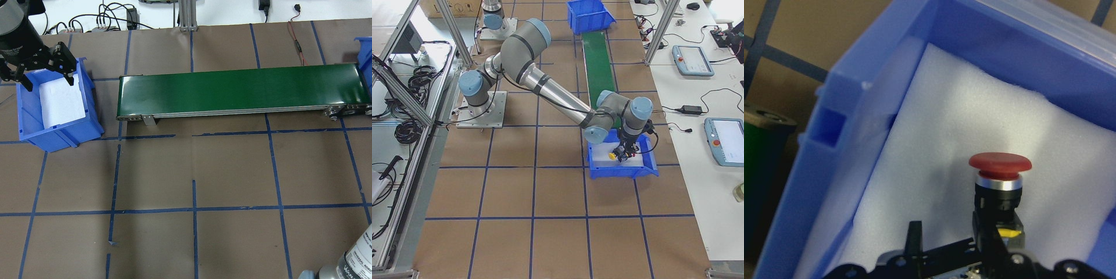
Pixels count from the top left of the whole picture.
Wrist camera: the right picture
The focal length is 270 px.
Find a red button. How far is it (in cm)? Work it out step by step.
Location: (1000, 174)
Opposite edges: (969, 163), (1030, 168)
Size in the image = √((1030 − 969)² + (168 − 163)²) = 61 px
Actual size ≈ 3.8 cm
Depth = focal length × actual size ÷ size in the image = 270 × 3.8 ÷ 61 = 16.8 cm
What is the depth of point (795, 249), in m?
0.084
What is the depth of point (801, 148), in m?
0.079
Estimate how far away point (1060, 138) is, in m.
0.196
